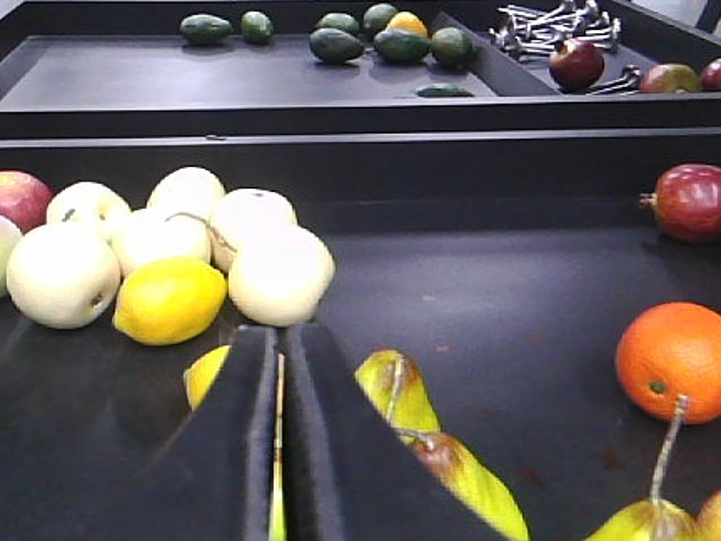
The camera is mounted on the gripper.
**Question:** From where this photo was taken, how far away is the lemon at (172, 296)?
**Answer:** 61.7 centimetres.

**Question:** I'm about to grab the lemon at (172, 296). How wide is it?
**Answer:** 7.3 centimetres.

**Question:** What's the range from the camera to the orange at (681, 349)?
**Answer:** 52.4 centimetres.

